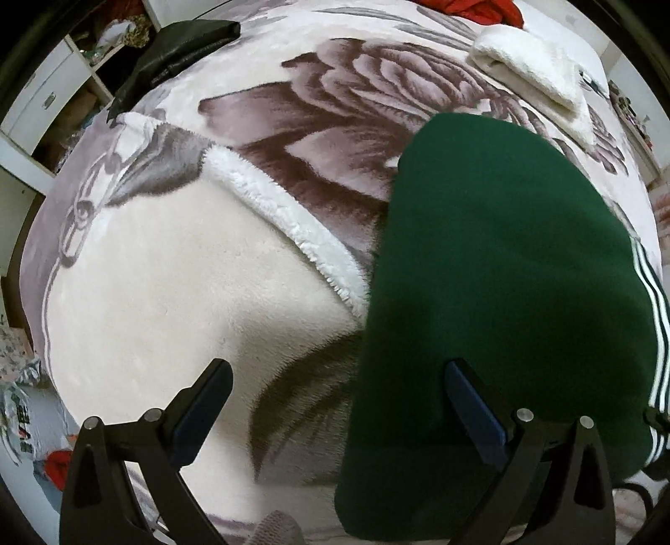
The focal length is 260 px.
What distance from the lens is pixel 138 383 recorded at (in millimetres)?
167

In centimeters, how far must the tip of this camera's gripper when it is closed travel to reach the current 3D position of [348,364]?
5.2

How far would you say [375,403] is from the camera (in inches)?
4.77

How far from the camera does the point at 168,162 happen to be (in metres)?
0.21

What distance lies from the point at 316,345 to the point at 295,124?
208 mm

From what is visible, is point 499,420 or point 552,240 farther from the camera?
point 552,240

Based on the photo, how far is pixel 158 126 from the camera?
0.21 meters

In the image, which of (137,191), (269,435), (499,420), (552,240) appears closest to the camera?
(499,420)

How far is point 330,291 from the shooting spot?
187 millimetres

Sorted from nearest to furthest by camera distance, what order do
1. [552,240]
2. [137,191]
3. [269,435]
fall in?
[552,240] → [269,435] → [137,191]

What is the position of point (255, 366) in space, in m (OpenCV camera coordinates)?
(-0.060, 0.060, 0.174)

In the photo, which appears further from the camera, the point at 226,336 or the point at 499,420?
the point at 226,336

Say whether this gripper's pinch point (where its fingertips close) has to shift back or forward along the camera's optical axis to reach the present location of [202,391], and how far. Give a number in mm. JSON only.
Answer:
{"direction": "back", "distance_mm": 49}

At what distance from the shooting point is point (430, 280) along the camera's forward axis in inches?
5.14

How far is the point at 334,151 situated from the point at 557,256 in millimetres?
198

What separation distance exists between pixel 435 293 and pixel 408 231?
40 millimetres

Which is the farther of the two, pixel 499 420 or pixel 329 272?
pixel 329 272

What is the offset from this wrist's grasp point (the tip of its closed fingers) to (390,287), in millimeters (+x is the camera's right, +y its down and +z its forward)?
(29, -33, 9)

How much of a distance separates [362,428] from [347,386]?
0.05 metres

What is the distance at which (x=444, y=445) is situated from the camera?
10.1 centimetres

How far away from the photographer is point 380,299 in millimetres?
141

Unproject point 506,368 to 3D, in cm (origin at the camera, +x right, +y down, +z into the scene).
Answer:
(8.6, 4.3, 10.6)

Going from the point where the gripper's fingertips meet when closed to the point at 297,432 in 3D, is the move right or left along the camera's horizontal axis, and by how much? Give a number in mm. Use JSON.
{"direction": "left", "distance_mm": 29}

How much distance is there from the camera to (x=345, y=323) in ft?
0.60

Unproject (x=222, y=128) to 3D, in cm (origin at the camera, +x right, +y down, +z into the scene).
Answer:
(-12.5, -16.9, 22.3)

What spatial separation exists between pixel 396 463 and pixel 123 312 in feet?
0.84

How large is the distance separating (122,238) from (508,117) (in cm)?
51.6
